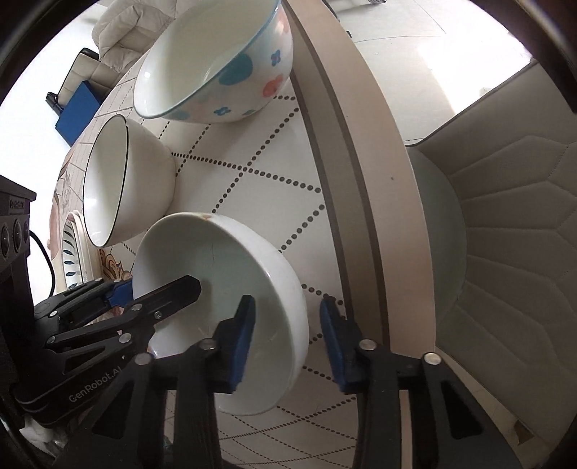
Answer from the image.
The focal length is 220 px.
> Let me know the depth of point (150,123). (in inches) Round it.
It's roughly 7 inches from the lens.
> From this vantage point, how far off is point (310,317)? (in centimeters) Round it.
Roughly 13 centimeters.
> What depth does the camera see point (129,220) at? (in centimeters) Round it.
I'd say 14 centimeters.
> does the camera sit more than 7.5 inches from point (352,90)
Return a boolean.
False
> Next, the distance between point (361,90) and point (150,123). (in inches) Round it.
About 8 inches, straight-line.
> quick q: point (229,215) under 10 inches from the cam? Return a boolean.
True
